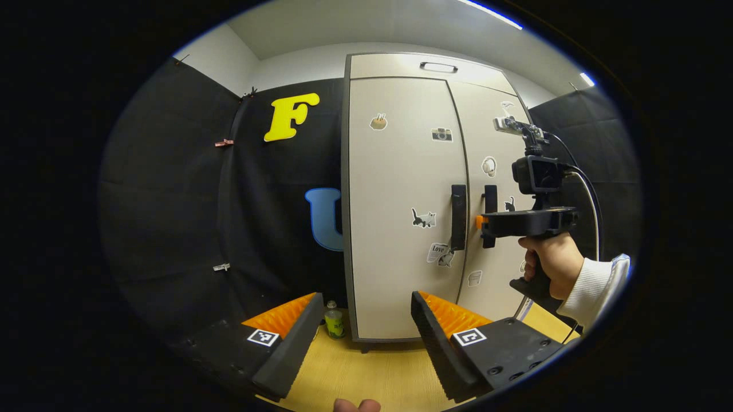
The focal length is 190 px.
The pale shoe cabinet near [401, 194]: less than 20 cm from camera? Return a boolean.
False
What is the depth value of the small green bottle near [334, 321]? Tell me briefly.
About 50.0 cm from the camera.
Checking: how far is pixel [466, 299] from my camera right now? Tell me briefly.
Depth: 35.8 cm.
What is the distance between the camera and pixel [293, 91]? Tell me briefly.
Maybe 78.1 cm.
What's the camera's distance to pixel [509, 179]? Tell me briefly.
33.5 cm from the camera.
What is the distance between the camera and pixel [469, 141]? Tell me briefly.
Pixel [469, 141] sits about 34.6 cm away.
